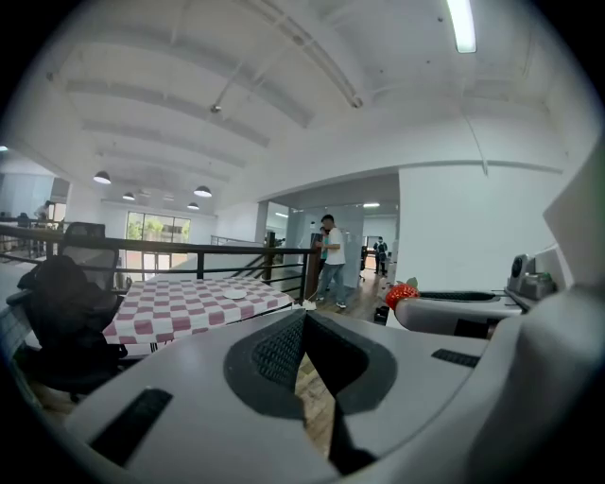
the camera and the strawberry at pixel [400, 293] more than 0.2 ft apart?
yes
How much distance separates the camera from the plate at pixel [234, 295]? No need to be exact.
3 ft
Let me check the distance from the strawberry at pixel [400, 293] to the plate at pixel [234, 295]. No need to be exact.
3 ft
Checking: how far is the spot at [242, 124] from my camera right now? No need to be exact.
9 ft
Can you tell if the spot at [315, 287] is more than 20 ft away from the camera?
no
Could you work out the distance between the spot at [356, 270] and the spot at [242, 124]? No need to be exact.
16 ft
